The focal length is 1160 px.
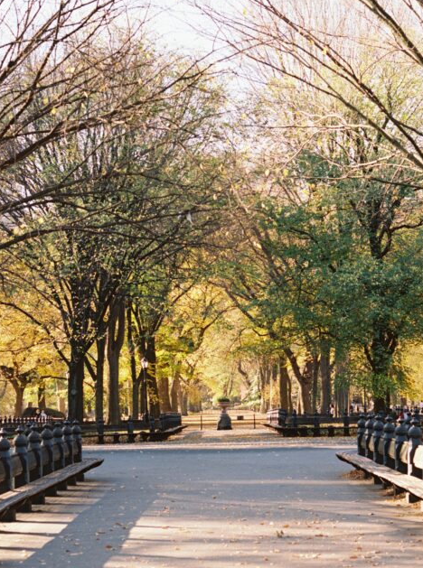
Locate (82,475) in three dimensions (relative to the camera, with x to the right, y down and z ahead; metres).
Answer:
(-2.53, 3.76, 22.79)

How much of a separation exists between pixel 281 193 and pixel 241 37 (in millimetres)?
28292

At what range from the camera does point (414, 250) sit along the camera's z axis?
4103cm

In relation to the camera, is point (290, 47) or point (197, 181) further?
point (197, 181)

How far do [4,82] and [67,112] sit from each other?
27.9ft

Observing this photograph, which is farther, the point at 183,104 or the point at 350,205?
the point at 350,205

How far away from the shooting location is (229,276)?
45619 millimetres

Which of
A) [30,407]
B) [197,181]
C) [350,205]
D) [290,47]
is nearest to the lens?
[290,47]

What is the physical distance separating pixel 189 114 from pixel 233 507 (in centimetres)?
1893

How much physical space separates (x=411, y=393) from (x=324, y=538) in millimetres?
35883

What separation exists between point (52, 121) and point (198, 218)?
6.39 metres

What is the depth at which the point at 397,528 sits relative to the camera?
530 inches

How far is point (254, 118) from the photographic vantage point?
103 feet

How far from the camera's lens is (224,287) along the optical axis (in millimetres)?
48694

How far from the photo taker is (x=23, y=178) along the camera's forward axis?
32916mm

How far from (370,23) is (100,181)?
730 cm

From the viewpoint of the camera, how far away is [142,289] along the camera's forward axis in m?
39.4

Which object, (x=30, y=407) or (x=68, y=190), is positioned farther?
(x=30, y=407)

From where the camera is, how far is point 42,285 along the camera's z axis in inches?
1550

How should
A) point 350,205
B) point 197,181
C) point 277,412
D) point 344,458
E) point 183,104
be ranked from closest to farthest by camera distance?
1. point 344,458
2. point 183,104
3. point 197,181
4. point 350,205
5. point 277,412

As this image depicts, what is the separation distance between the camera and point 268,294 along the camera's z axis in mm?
44223

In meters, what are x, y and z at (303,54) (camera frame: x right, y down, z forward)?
(1.35, -3.39, 16.99)

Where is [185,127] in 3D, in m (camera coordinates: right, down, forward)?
(-0.52, -3.16, 23.30)
